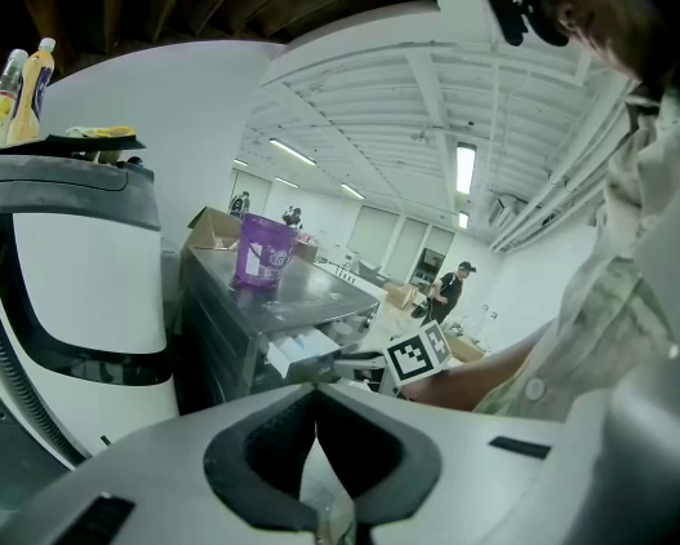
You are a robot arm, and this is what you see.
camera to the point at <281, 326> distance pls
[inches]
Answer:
14.3 in
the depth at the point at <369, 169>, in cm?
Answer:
381.3 cm
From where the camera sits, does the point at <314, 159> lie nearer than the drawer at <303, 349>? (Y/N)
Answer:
N
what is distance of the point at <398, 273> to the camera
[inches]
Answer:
206.4 in
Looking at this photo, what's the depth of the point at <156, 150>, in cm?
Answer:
84.4 cm
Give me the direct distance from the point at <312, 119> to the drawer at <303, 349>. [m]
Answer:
3.432 m
